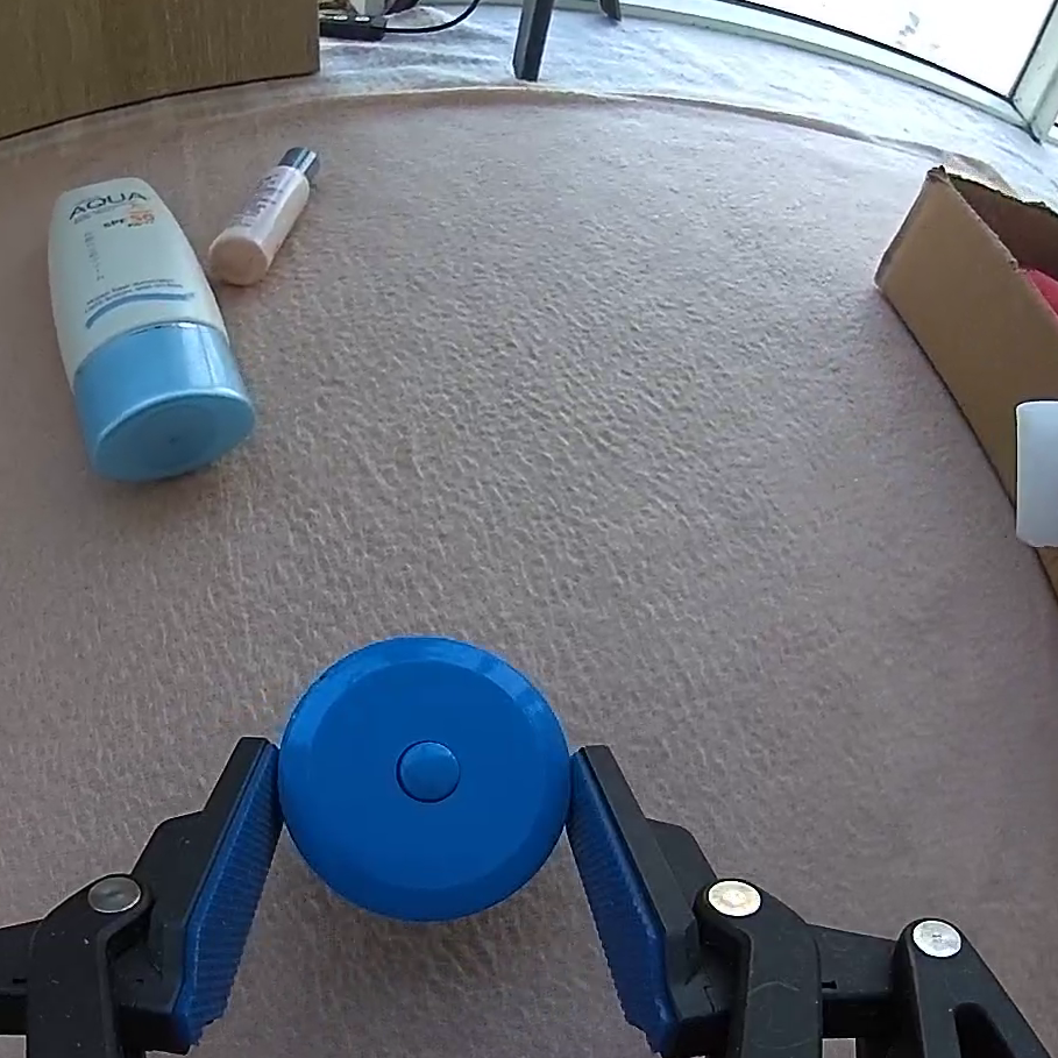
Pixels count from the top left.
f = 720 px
**Question:** Compared to the blue cap at pixel (x=164, y=402), is the box at pixel (x=973, y=233) down or up on screen?
**Answer:** up

**Question:** Quick one: is the round blue lid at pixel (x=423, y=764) closer to the lens than the box at pixel (x=973, y=233), or farther?
**Answer:** closer

**Question:** In the photo, is the round blue lid right or left of the blue cap at pixel (x=164, y=402)?
**Answer:** right

**Question:** Which side of the image would the round blue lid move toward on its way to the box at pixel (x=973, y=233), the left or the right?
**Answer:** right

**Question:** Looking at the gripper camera image, is the round blue lid narrower than 8cm?
**Answer:** yep

**Question:** In image coordinates, must the round blue lid move up or down to reach the blue cap at pixel (x=164, y=402)?
**Answer:** up

